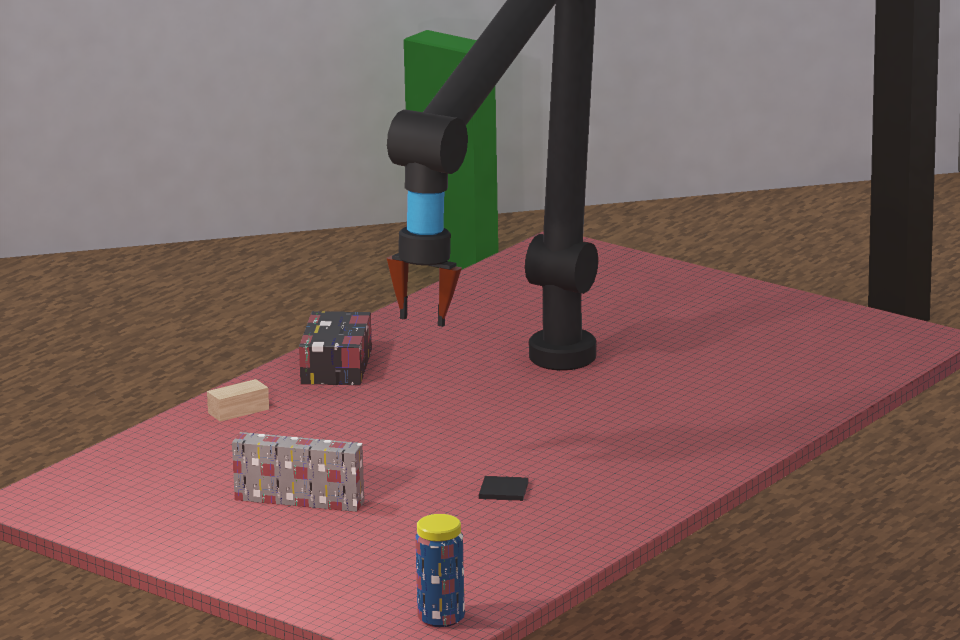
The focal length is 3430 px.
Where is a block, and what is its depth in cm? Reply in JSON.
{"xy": [238, 400], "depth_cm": 530.8}
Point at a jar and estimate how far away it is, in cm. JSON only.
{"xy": [440, 570], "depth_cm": 459.9}
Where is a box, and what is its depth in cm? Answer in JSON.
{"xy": [335, 348], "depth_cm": 540.5}
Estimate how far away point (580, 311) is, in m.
5.47
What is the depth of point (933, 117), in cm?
709.4
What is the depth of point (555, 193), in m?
5.40
